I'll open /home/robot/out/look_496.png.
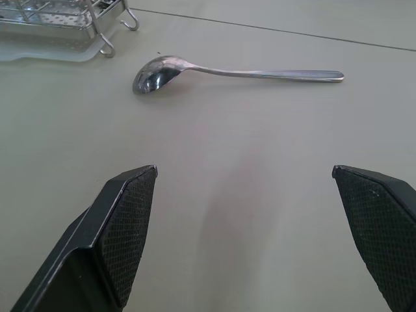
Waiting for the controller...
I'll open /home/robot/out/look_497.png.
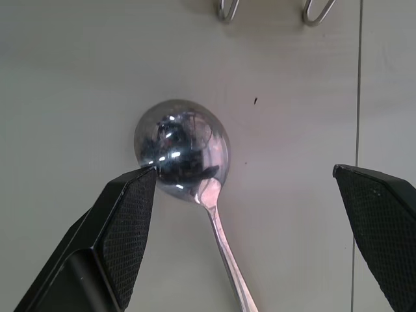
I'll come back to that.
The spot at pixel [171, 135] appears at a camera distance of 114 mm.
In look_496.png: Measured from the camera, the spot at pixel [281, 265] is 119 mm away.
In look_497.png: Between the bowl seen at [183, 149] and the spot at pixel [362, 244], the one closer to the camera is the spot at pixel [362, 244].
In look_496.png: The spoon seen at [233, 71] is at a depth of 209 mm.
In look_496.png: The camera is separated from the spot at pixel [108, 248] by 61 mm.
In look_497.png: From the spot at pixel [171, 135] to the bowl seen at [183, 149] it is 8 mm.
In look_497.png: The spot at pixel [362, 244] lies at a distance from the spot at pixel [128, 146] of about 98 mm.
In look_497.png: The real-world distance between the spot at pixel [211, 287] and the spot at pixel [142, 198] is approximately 59 mm.
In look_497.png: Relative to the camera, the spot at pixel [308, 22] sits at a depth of 163 mm.
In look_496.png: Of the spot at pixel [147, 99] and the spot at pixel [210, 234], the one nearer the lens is the spot at pixel [210, 234].
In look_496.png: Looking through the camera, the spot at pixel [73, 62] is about 231 mm away.
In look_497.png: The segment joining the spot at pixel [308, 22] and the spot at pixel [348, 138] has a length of 84 mm.
